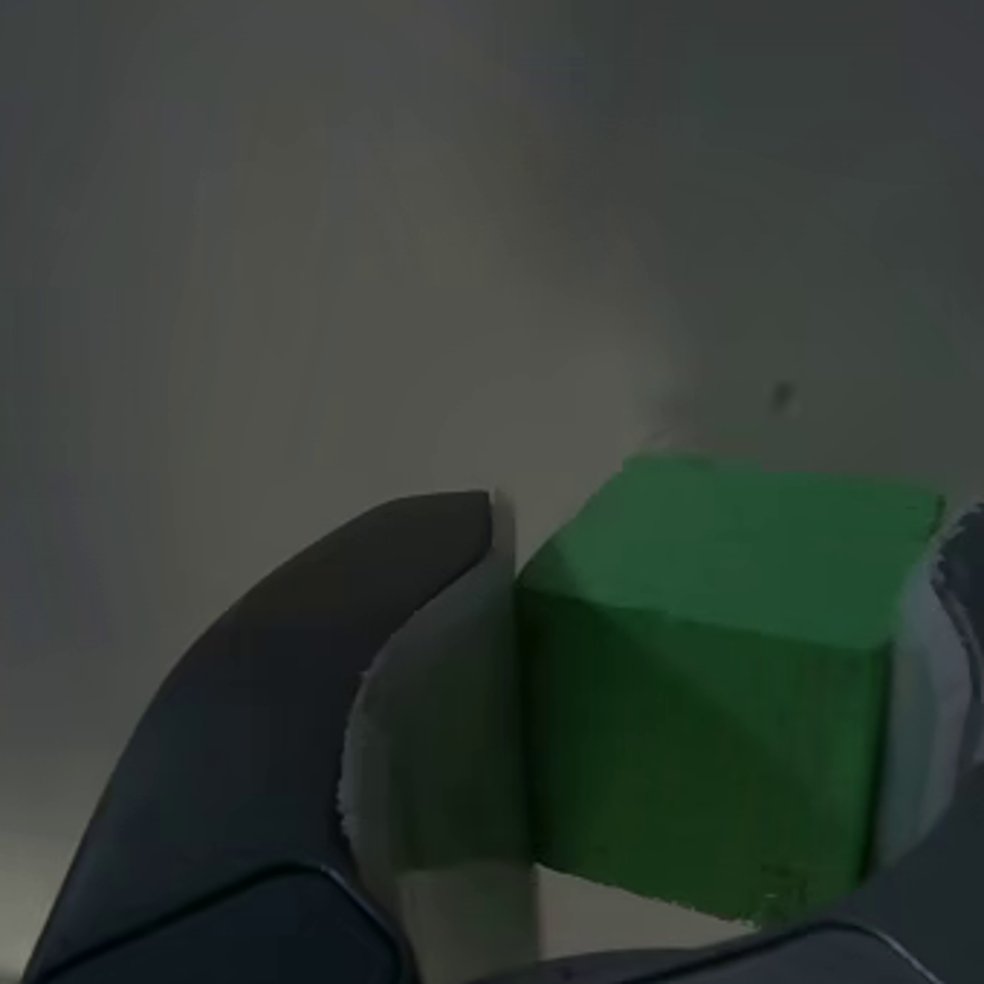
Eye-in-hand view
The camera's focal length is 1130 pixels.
the green cube how wide
I need it in metres. Number only. -> 0.035
what is distance of the green cube to the camera
I need it in metres. Number only. -> 0.104
